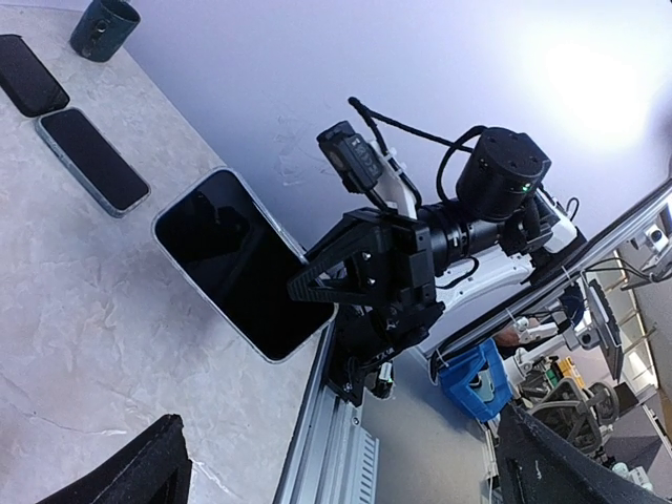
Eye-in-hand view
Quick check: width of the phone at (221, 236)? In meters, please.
approx. 0.075 meters

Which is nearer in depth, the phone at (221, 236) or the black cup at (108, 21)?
the phone

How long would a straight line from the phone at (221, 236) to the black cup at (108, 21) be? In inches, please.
approx. 16.4 inches

